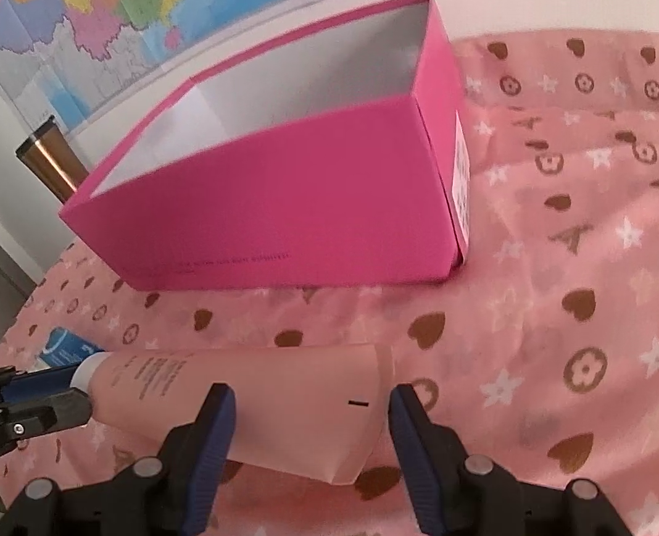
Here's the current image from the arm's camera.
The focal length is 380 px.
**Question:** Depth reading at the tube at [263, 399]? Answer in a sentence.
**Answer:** From where the picture was taken, the tube at [263, 399] is about 4.6 inches away.

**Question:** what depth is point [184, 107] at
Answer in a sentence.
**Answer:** In camera coordinates, point [184, 107] has a depth of 15.2 inches.

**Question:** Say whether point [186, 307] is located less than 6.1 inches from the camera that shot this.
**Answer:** nope

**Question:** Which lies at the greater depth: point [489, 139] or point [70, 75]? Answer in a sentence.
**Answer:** Looking at point [489, 139] and point [70, 75], the one further back is point [70, 75].

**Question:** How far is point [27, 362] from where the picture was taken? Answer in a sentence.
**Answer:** In camera coordinates, point [27, 362] has a depth of 12.8 inches.

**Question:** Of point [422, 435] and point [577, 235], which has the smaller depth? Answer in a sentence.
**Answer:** For point [422, 435] versus point [577, 235], closer to the camera is point [422, 435].

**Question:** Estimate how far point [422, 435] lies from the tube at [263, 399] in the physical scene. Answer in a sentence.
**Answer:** The 3D distance between the tube at [263, 399] and point [422, 435] comes to 2.2 inches.

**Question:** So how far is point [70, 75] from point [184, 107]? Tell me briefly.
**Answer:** Straight-line distance, point [70, 75] to point [184, 107]: 12.6 inches.

